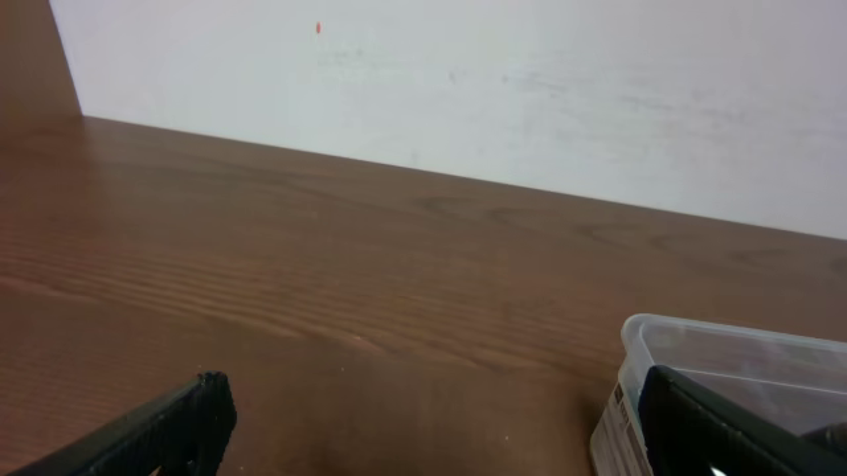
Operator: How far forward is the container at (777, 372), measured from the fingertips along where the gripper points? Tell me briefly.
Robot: 12 centimetres.
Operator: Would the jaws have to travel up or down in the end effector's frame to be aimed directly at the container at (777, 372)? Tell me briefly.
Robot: You'd move down.
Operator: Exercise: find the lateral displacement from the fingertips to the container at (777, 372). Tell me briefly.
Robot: 20 centimetres to the right, roughly.
